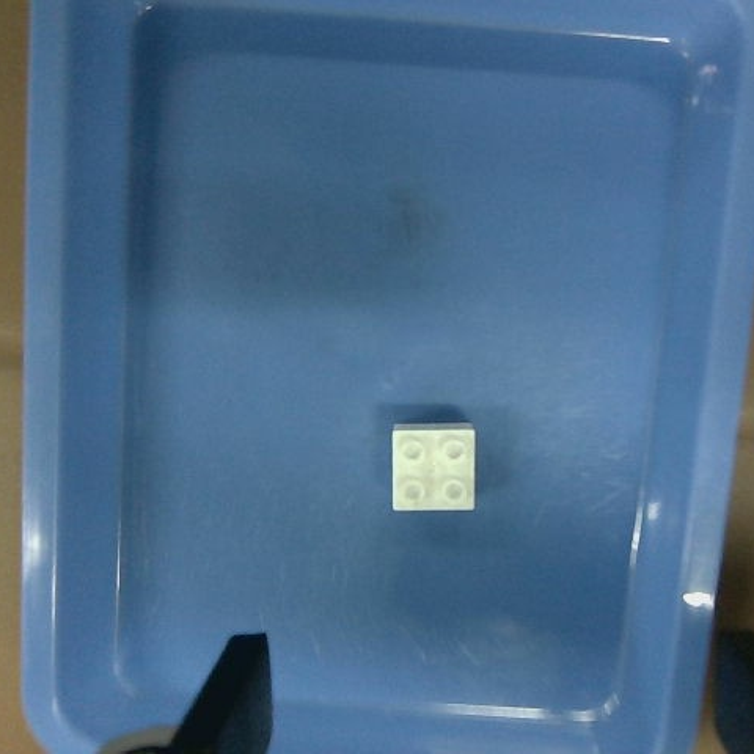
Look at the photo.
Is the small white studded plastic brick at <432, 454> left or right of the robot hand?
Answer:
left
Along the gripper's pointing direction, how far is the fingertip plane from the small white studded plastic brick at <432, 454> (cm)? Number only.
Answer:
12.5
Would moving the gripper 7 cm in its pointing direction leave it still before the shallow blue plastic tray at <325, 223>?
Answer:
yes
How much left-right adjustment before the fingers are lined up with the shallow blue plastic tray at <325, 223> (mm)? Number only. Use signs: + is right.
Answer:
-59
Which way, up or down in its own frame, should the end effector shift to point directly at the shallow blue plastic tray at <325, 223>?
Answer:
up
